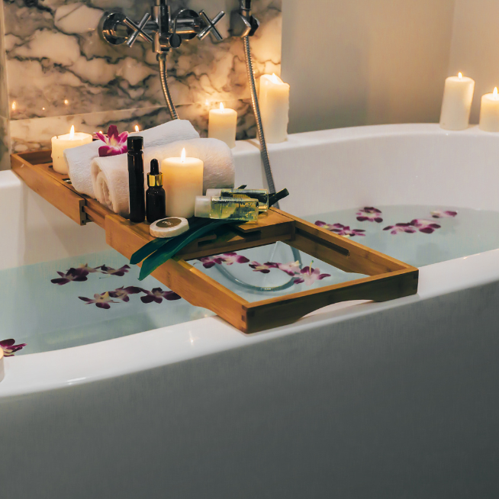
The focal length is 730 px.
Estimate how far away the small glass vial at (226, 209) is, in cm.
116.3
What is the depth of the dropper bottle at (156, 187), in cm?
120.6
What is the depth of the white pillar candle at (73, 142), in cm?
157.7
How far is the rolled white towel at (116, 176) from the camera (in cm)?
132.5
